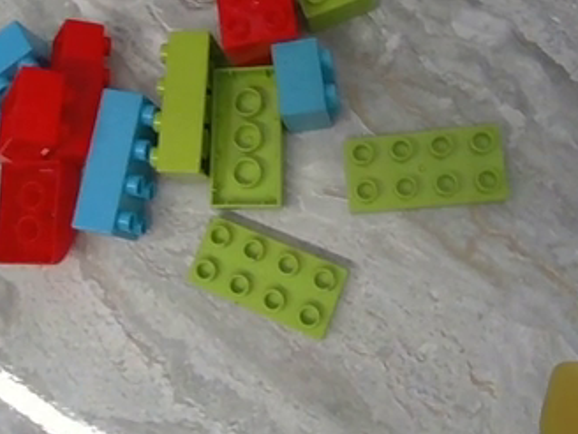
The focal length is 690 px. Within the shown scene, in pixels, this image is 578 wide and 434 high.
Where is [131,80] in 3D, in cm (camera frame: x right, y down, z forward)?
(-7.8, -6.7, 33.0)

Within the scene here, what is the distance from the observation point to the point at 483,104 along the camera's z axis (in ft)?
1.000

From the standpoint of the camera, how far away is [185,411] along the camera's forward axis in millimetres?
307

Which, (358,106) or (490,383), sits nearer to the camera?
(490,383)

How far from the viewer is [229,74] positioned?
0.309 meters

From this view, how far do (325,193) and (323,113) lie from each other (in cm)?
3.9

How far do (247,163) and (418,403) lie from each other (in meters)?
0.121

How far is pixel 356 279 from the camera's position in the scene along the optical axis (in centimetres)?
30.4

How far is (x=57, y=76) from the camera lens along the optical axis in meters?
0.278

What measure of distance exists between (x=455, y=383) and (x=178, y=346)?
116 millimetres

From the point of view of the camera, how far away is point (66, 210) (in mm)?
308

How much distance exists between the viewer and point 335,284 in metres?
0.294

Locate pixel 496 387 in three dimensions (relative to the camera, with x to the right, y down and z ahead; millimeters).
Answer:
(80, 66, 292)

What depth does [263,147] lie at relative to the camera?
30.7 centimetres

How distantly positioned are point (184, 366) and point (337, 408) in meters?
0.068

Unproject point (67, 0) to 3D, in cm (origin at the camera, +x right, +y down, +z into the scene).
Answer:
(-11.5, -11.3, 34.1)

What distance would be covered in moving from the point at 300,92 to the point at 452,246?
3.53 inches

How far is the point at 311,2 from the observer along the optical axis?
29.7 centimetres

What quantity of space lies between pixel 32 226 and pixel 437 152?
0.181 metres

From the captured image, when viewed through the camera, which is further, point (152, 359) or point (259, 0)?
point (152, 359)
